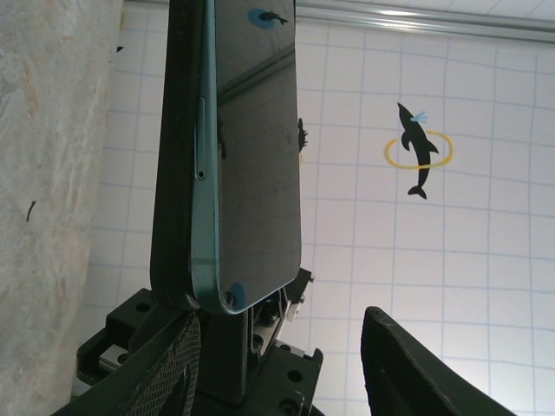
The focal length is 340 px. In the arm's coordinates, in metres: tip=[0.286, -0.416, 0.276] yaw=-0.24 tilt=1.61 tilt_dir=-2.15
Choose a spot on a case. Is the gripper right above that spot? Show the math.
Case: at (177, 173)
Going straight down, the gripper lands: left of the image
Error right in the image ~ 0.027 m
Error up in the image ~ -0.030 m
Image right, in the arm's axes = (cos(yaw), sin(yaw)) = (cos(-0.24), sin(-0.24)) = (0.971, -0.238)
Image up, in the arm's axes = (-sin(yaw), cos(yaw)) = (0.238, 0.971)
Move = error right * image right + error up * image up = 0.027 * (0.971, -0.238) + (-0.030) * (0.238, 0.971) = (0.019, -0.036) m
Goal = tip + move = (0.286, -0.416) + (0.019, -0.036) = (0.305, -0.452) m
Length of the move = sqrt(0.019**2 + (-0.036)**2) = 0.041 m
Lined up (within 0.02 m)? 0.041 >= 0.02, so no
